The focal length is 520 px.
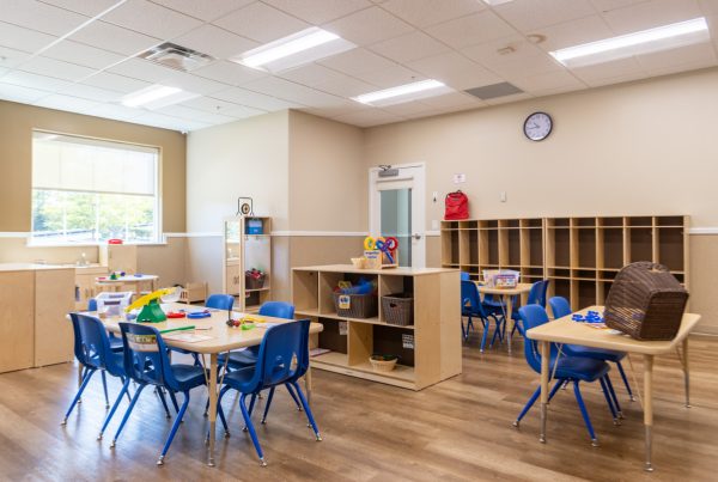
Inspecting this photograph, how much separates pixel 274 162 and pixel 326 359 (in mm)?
3871

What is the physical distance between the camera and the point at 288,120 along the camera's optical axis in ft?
25.4

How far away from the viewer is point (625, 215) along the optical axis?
6.43 m

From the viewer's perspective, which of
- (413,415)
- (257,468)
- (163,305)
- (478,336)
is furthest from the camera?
(478,336)

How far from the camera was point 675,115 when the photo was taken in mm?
6289

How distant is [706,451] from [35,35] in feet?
20.9

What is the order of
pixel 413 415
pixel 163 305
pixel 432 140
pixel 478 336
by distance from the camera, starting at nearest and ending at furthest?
pixel 413 415
pixel 163 305
pixel 478 336
pixel 432 140

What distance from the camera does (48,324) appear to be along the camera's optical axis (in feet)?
17.1

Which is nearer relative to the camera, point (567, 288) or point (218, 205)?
point (567, 288)

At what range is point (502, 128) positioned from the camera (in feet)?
25.0

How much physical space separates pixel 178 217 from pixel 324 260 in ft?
9.81

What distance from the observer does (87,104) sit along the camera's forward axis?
7.53 meters

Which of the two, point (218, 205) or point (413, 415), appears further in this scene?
point (218, 205)

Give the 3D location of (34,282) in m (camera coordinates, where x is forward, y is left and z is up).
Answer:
(5.14, 3.23, -0.42)

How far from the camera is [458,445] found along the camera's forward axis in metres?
3.16

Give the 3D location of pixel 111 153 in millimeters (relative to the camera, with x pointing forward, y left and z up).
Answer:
(8648, 4135, 1462)

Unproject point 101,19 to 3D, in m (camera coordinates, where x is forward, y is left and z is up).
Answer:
(4.62, 2.30, 1.98)

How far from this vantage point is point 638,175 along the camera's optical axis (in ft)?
21.5

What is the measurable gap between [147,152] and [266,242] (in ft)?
9.72

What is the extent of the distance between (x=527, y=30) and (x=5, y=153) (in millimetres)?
7084

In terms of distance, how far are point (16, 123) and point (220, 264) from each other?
141 inches

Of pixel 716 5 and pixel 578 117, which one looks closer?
pixel 716 5

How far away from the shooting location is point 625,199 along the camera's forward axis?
21.8ft
